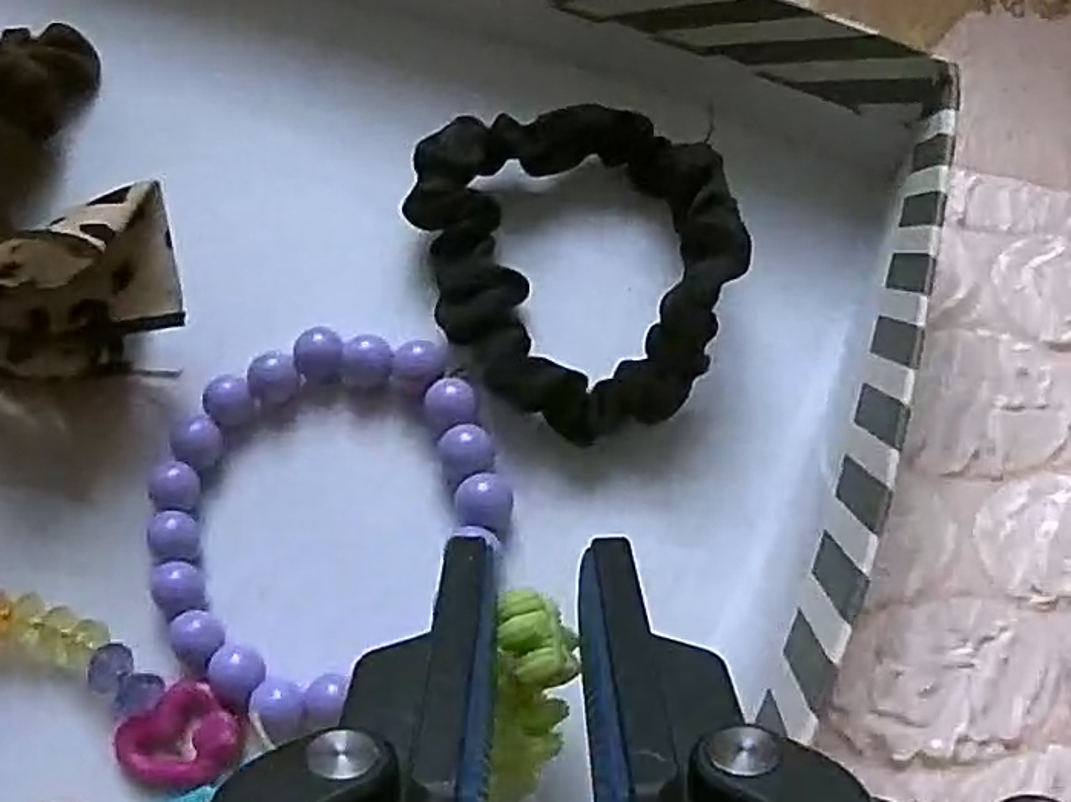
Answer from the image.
**Question:** Seen from the wrist camera, is moving the black scrunchie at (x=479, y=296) toward the tray at (x=283, y=32) a move to the right or to the left?
**Answer:** left

**Question:** Is the black scrunchie too wide for the fingers, given they open to 3 cm?
**Answer:** Yes

**Question:** Compared with the black scrunchie, is the tray at (x=283, y=32) down or up in the picture?
**Answer:** up

